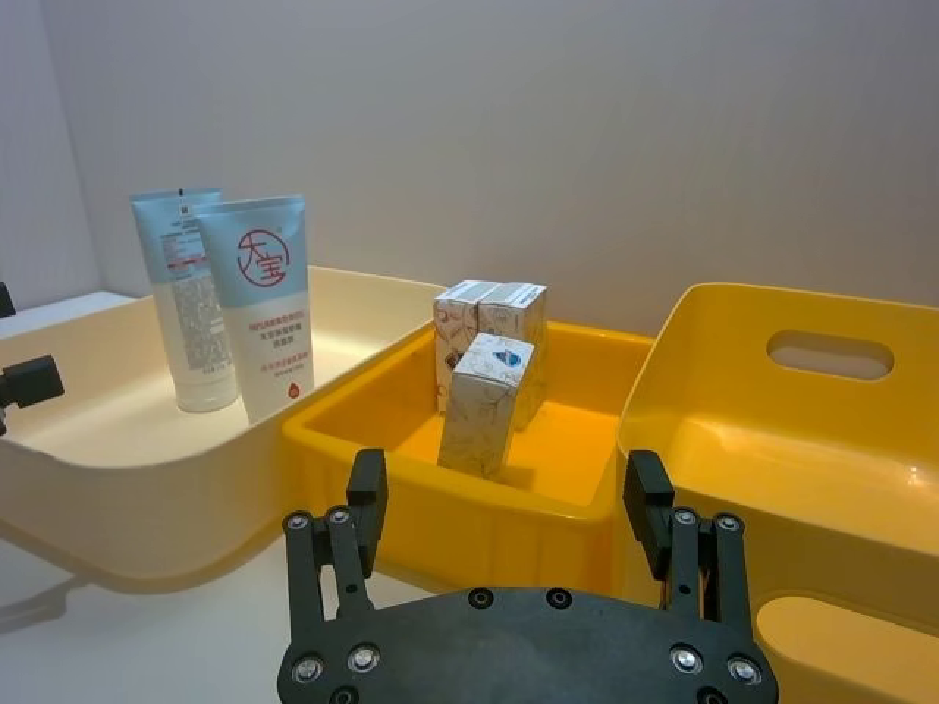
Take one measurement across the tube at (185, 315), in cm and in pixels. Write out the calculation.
Real size ≈ 17.3 cm
Endpoints: (175, 191), (193, 410)
Size in the image = √((193 - 175)² + (410 - 191)²) = 220 px
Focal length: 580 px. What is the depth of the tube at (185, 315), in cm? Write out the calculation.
Depth = focal length × real size / size in the image = 580 × 17.3 / 220 = 45.6 cm
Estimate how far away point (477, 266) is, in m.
0.524
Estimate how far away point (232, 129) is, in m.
0.595
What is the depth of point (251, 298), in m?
0.376
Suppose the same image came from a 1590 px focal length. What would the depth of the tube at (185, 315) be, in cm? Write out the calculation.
Depth = focal length × real size / size in the image = 1590 × 17.3 / 220 = 125.0 cm
